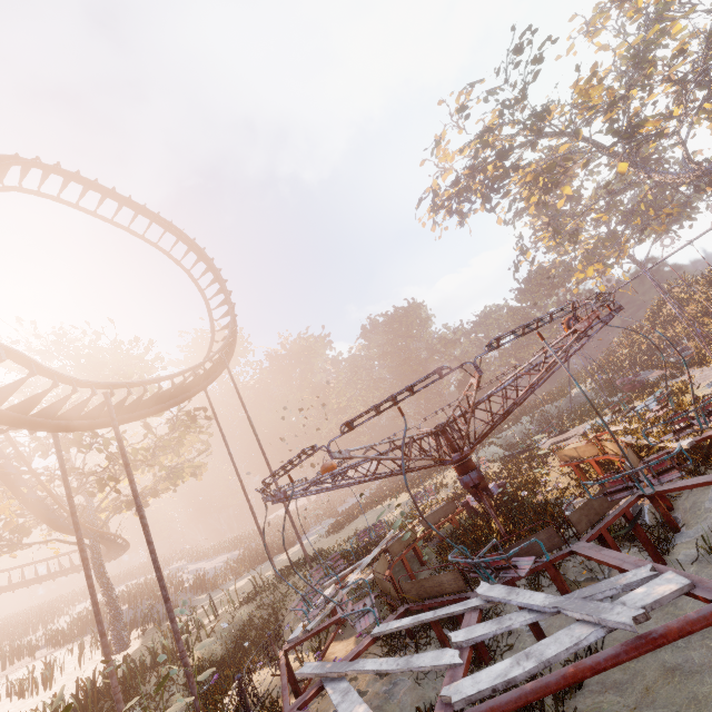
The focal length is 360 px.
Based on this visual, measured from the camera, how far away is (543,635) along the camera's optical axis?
5.64 m

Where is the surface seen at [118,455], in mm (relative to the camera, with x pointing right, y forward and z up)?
(-14428, 21625, -6048)

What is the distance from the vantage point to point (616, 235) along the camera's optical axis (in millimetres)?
46094

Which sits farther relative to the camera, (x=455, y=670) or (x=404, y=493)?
(x=404, y=493)

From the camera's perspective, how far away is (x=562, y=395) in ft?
107

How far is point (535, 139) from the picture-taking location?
2978 cm

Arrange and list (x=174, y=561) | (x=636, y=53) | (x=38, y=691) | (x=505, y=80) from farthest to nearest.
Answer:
(x=174, y=561)
(x=636, y=53)
(x=505, y=80)
(x=38, y=691)

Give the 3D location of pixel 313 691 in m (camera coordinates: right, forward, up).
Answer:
(-0.69, 5.75, -5.41)

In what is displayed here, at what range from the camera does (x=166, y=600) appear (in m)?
9.82

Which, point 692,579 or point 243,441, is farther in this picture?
point 243,441

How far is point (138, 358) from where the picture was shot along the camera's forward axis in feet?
77.7

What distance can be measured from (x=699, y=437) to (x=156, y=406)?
678 inches

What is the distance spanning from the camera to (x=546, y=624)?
643 cm

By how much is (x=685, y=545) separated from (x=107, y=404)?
14912 millimetres

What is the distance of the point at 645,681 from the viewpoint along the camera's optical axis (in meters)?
4.49

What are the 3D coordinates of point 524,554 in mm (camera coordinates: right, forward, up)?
(2826, 5969, -3329)

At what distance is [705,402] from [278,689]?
11.4 m

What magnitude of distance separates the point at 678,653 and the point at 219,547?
49.6m

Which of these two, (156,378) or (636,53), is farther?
(636,53)

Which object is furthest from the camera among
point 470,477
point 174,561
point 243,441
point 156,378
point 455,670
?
point 243,441

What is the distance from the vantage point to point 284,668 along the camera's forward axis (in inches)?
285

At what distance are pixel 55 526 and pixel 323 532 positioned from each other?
17.7m

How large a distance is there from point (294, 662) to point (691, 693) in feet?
31.3
